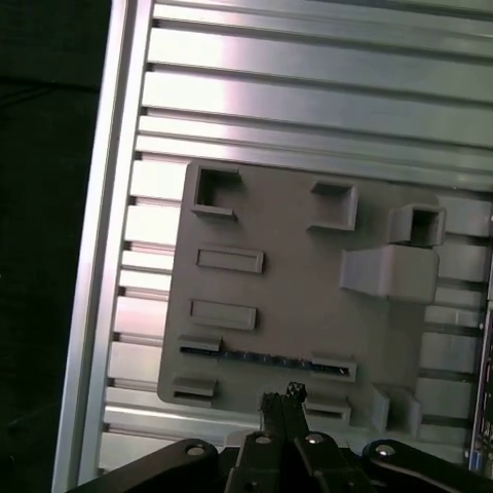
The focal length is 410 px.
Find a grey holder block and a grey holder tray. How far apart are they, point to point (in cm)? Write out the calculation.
Grey holder block: at (397, 272), depth ≈ 20.7 cm
Grey holder tray: at (300, 269), depth ≈ 34.6 cm
Gap in the image plane ≈ 3.4 cm
Depth gap = 34.6 - 20.7 = 13.9 cm
Distance = √(gap in the image plane² + depth gap²) = √(3.4² + 13.9²) = 14.3 cm
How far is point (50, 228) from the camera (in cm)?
115.3
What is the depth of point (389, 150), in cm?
35.4
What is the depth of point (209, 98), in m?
0.357
